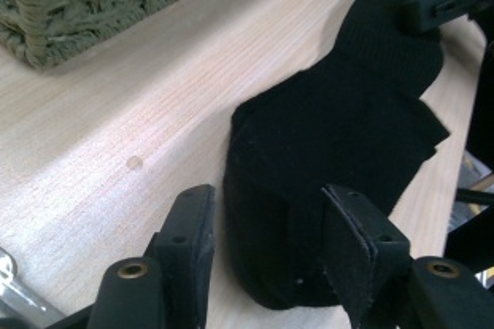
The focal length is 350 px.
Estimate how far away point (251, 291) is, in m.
0.128
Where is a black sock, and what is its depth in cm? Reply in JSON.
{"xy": [342, 135], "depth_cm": 18.8}
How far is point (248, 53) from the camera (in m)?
0.187
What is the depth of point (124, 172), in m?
0.130
